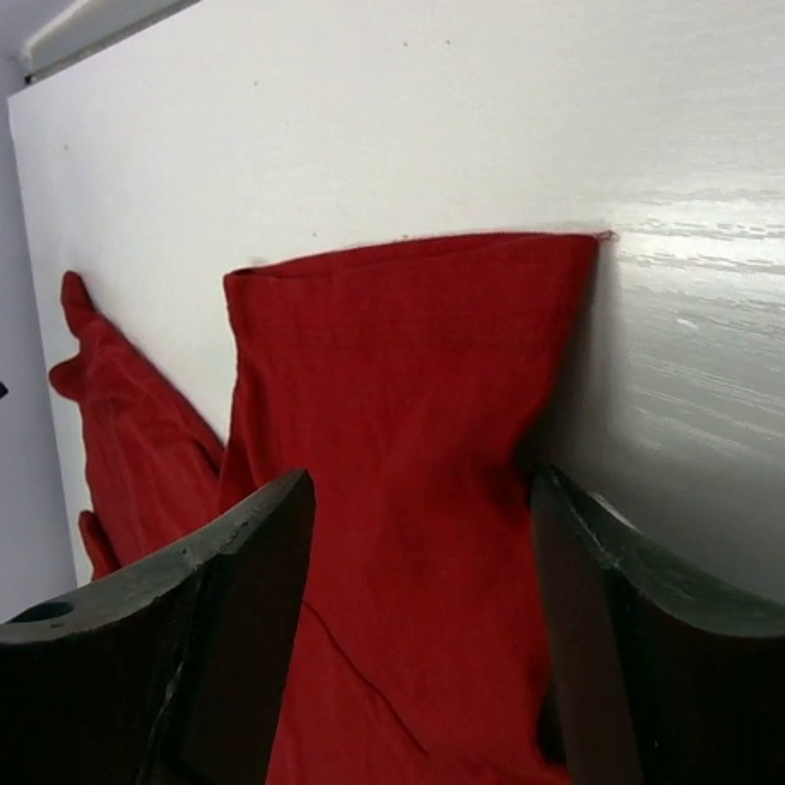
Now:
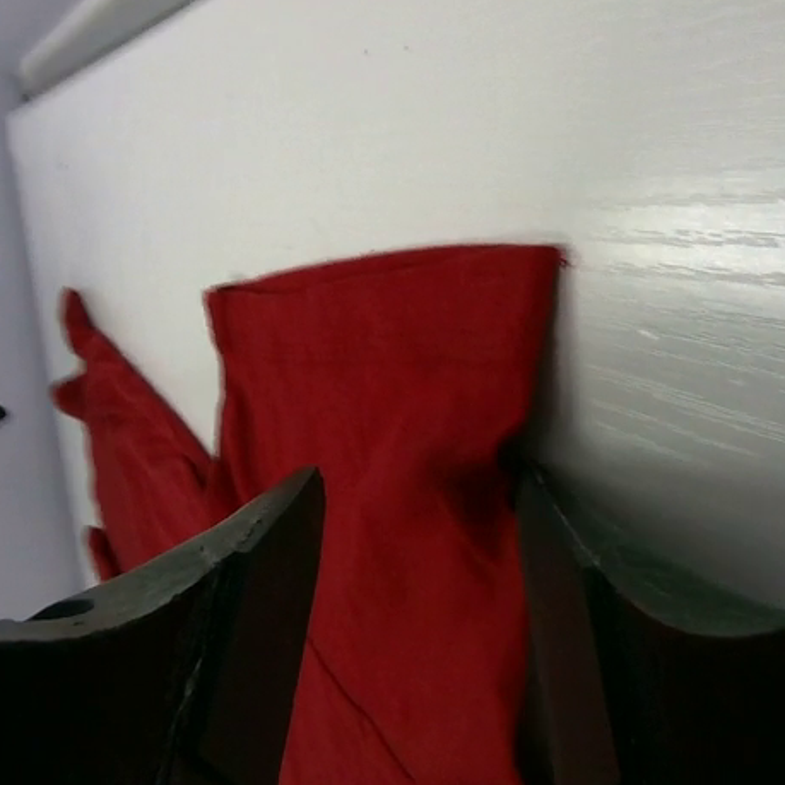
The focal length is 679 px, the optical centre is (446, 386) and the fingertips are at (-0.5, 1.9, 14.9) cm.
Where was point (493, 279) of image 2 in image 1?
[529, 266]
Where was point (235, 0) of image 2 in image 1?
out of view
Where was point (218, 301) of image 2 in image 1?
[237, 286]
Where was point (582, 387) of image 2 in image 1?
[616, 371]
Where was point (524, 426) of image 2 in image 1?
[554, 408]
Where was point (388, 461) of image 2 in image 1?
[415, 443]
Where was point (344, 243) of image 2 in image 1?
[374, 230]
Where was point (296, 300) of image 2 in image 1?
[322, 285]
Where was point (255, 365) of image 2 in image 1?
[275, 349]
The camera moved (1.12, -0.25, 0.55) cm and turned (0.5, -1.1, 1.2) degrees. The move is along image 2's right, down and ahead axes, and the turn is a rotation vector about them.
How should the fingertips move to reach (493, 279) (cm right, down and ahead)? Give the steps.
Match in image 1: (529, 266)
Lens distortion: small
Without the rotation = (529, 266) rotated by (-0.5, 1.1, -1.2) degrees = (540, 270)
Shift in x = 540 − 493 = 47 px
Pixels from centre = 540 − 446 = 94 px
Depth = (focal length × move right − pixels from centre × move ahead) ÷ shift = (679 × 1.12 − 94 × 0.55) ÷ 47 = (760.48 − 51.7) ÷ 47 = 708.78 ÷ 47 = 15.1 cm
Right of the camera = (x − centre x) × depth ÷ focal length = (493 − 446) × 15.1 ÷ 679 = 1.0 cm
Down from the camera = (y − centre y) × depth ÷ focal length = (279 − 386) × 15.1 ÷ 679 = -2.4 cm
Offset = (right, down, depth) − fingertips = (1.0, -2.4, 15.1) − (-0.5, 1.9, 14.9) = (1.5, -4.3, 0.2) cm
Between the fingers? no
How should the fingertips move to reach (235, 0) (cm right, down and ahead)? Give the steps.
Match in image 1: out of view, so can't triangulate
Depth by eye ≈ 23.5 cm
Right of the camera ≈ -7.4 cm
Down from the camera ≈ -13.5 cm
Offset = (right, down, depth) − fingertips = (-7.4, -13.5, 23.5) − (-0.5, 1.9, 14.9) = (-6.9, -15.4, 8.6) cm
Between the fingers? no
